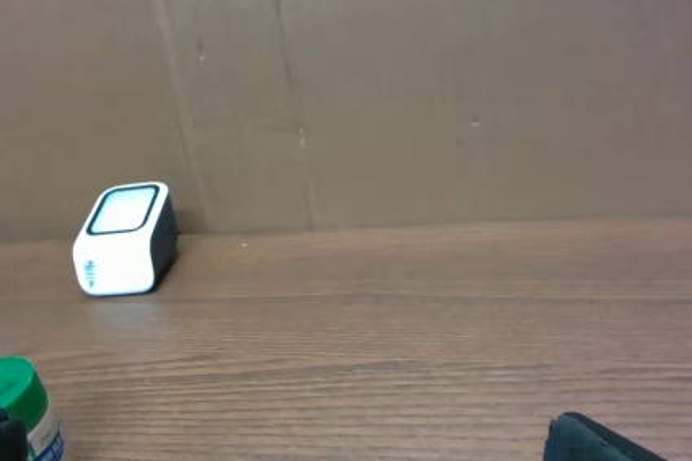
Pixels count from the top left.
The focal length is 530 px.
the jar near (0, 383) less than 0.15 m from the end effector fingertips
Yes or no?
no

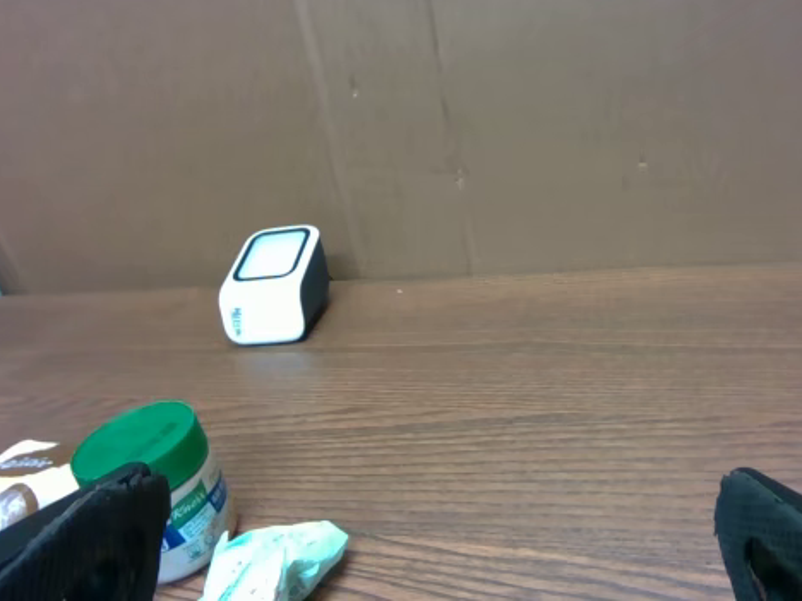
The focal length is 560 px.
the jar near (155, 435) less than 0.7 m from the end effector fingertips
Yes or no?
yes

